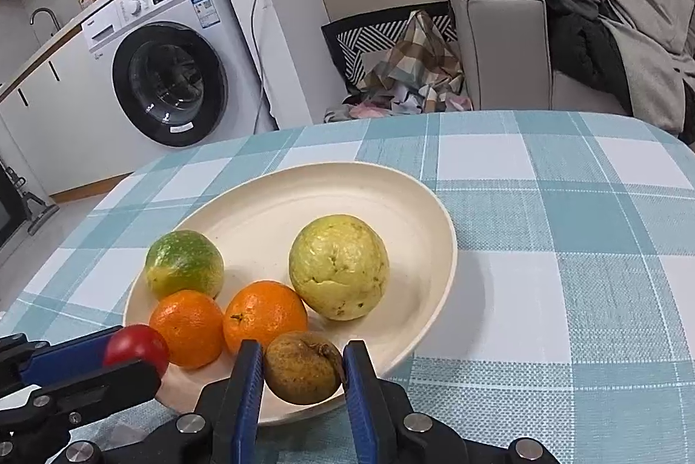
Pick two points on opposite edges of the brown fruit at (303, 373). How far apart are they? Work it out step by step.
Actual size ≈ 2.4 cm
Opposite edges: (302, 332), (305, 406)
Apparent size = √((305 - 302)² + (406 - 332)²) = 74 px
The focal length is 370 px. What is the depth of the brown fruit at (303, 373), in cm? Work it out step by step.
Depth = focal length · actual size / apparent size = 370 · 2.4 / 74 = 12.0 cm
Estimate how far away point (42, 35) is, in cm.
160.4
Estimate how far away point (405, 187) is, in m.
0.222
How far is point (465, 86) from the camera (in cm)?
115.9
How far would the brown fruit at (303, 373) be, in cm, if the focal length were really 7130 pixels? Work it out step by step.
Depth = focal length · actual size / apparent size = 7130 · 2.4 / 74 = 231.2 cm
